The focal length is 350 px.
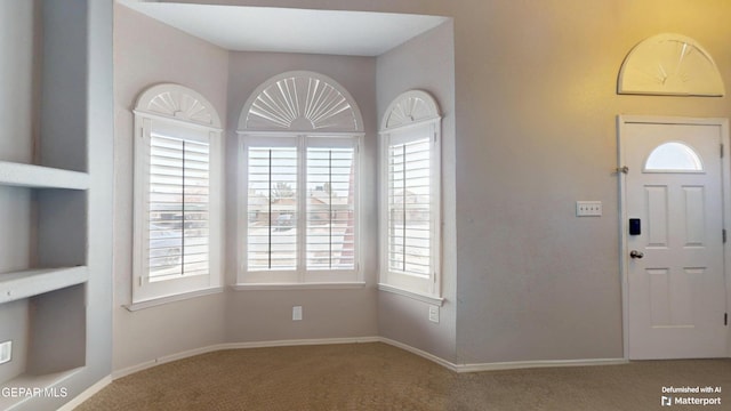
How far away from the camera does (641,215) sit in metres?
2.82

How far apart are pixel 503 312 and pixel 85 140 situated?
10.6ft

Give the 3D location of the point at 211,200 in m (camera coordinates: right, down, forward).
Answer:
(-1.36, -0.05, 3.11)

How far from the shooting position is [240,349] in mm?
3119

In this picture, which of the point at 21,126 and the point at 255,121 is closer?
the point at 21,126

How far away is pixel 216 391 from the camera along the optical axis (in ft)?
7.90

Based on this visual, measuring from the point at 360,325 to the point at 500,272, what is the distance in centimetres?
138

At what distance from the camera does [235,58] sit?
327 centimetres

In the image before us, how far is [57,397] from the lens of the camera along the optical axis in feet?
6.98

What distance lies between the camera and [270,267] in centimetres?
323

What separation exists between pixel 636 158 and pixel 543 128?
2.66 feet

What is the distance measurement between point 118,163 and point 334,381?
7.42 ft

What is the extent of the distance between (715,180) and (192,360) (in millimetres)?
4542

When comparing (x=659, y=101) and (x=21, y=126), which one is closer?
(x=21, y=126)

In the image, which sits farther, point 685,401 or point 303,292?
point 303,292

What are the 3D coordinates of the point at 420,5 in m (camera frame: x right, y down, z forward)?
(0.43, -1.55, 2.72)

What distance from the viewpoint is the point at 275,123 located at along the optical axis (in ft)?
10.7

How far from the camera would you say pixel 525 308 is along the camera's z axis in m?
2.74

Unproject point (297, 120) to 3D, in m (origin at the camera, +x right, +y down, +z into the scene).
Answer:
(-0.64, -0.80, 3.28)

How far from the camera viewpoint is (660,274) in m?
2.82

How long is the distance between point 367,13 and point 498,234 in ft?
6.53
